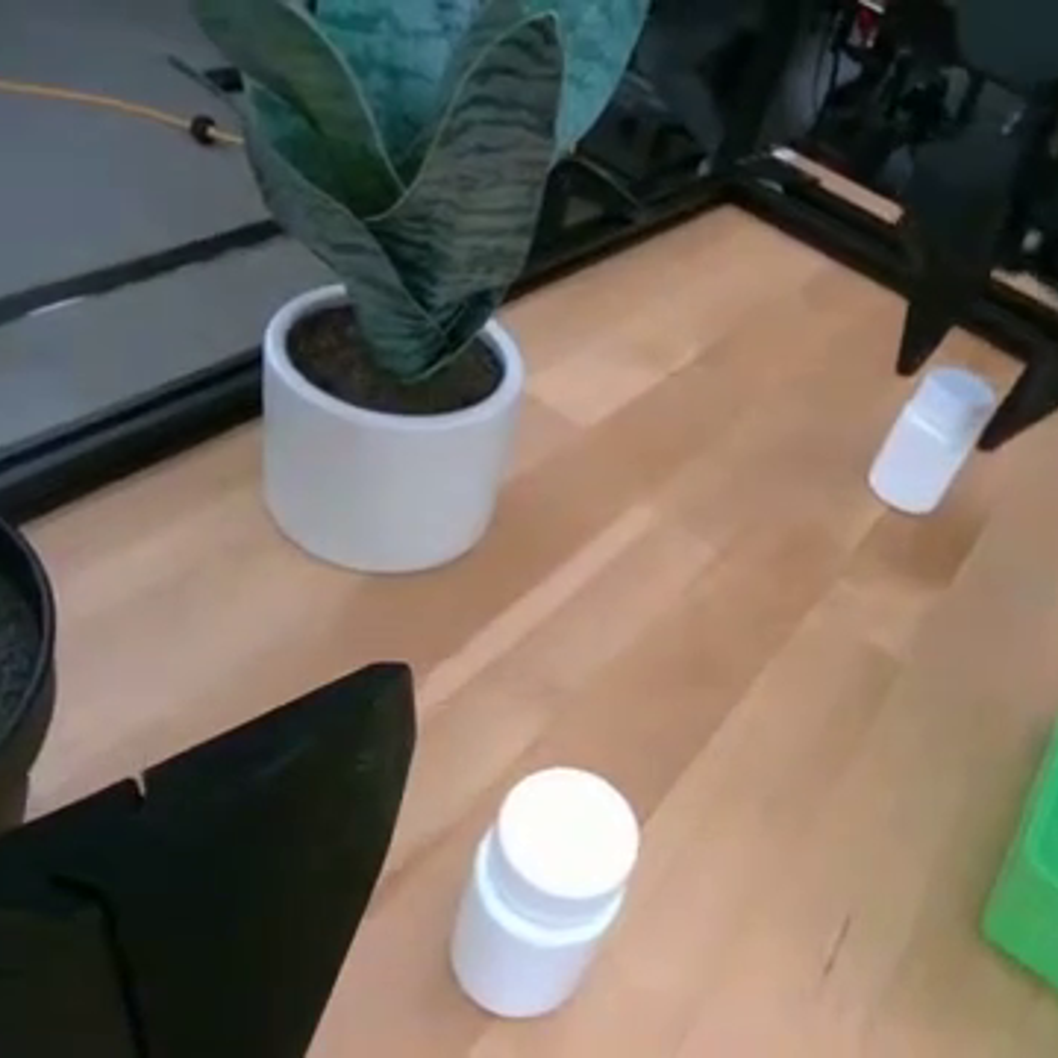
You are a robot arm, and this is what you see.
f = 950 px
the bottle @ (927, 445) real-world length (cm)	7.8
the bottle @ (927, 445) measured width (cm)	4.0
